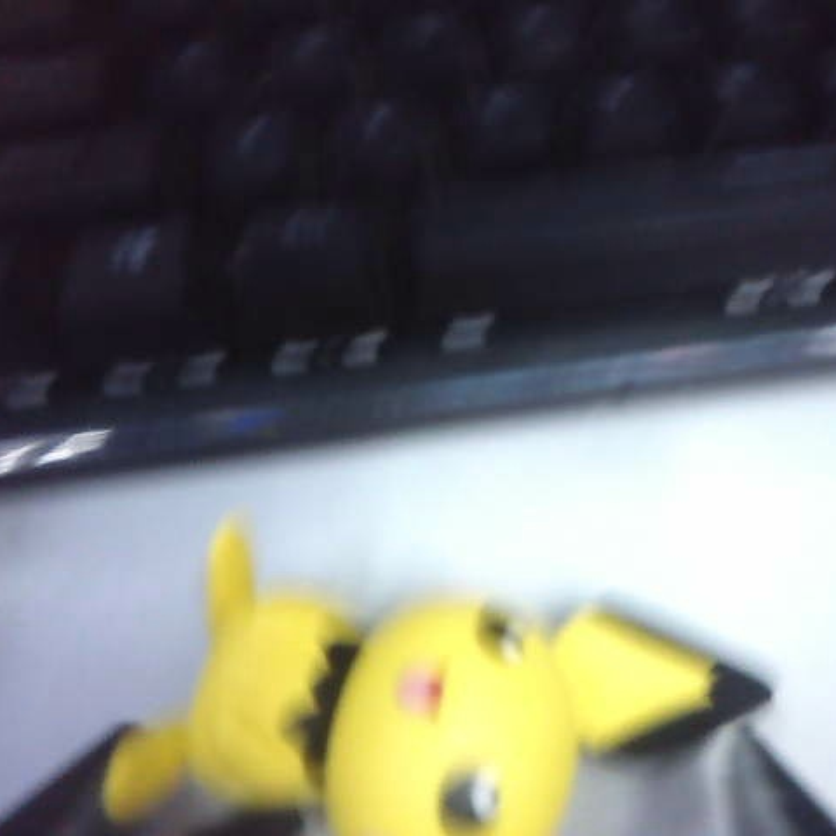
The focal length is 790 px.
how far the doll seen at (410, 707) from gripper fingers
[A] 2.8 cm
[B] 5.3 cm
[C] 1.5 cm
[C] 1.5 cm
